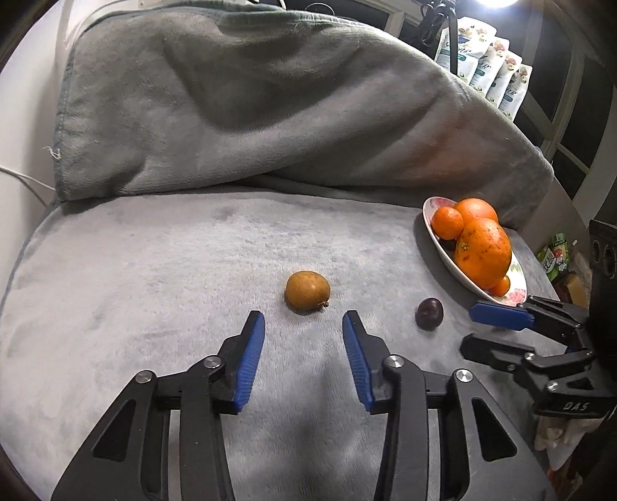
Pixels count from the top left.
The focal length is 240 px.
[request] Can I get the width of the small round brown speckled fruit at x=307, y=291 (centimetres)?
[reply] The small round brown speckled fruit at x=307, y=291 has a width of 2.9 centimetres.
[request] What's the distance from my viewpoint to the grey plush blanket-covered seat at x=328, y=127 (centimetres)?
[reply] The depth of the grey plush blanket-covered seat at x=328, y=127 is 19.7 centimetres.
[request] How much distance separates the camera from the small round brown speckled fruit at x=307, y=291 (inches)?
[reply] The camera sees the small round brown speckled fruit at x=307, y=291 at a depth of 5.8 inches.
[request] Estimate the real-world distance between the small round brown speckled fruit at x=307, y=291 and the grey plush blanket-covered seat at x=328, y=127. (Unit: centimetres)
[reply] The small round brown speckled fruit at x=307, y=291 and the grey plush blanket-covered seat at x=328, y=127 sit about 15.1 centimetres from each other.
